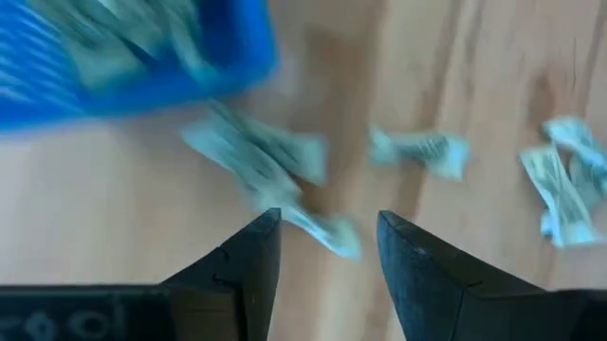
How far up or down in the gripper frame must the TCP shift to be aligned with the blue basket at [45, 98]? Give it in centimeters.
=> up: 4 cm
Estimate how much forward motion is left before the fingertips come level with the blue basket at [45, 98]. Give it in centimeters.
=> ~4 cm
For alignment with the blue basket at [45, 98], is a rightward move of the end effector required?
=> no
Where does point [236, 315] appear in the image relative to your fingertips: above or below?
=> below
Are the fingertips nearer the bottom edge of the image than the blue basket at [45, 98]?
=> yes
